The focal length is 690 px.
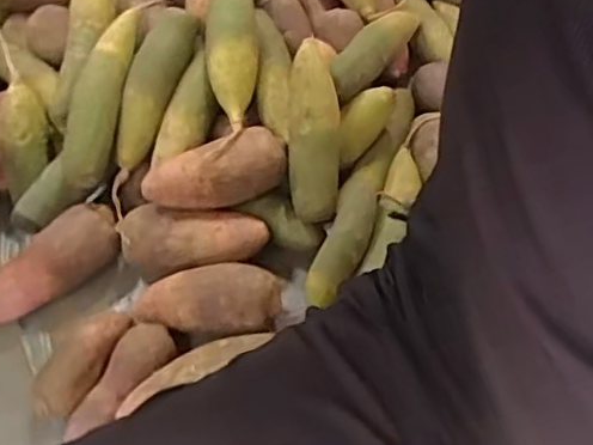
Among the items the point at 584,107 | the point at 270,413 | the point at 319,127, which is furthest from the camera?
the point at 319,127

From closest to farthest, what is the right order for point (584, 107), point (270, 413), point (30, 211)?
point (584, 107) → point (270, 413) → point (30, 211)

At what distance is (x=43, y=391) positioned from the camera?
2.581ft

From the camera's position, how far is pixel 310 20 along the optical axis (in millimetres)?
946

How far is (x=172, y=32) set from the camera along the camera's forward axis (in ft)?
2.853

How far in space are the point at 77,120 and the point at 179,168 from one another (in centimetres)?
13.0

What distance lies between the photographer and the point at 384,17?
2.985ft

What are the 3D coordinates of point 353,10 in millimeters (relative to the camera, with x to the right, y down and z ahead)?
(77, -290, 924)

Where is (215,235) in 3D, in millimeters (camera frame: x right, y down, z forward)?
(-92, 14, 812)

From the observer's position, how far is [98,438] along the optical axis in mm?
372

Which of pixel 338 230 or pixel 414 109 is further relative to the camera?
pixel 414 109

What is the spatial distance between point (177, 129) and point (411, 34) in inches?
13.34

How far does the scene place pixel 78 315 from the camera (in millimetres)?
878

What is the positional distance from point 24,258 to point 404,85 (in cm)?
53.1

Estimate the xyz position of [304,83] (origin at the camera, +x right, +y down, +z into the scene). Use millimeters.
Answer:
(9, -159, 783)

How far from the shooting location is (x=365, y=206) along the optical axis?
2.596 ft

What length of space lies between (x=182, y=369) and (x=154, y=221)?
0.175 metres

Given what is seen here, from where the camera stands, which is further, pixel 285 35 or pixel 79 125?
pixel 285 35

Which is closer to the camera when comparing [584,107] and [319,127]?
[584,107]

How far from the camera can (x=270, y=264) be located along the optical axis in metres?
0.847

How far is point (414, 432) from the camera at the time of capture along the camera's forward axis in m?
0.396

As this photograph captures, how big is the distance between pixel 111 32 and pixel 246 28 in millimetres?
167

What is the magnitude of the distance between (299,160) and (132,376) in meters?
0.295
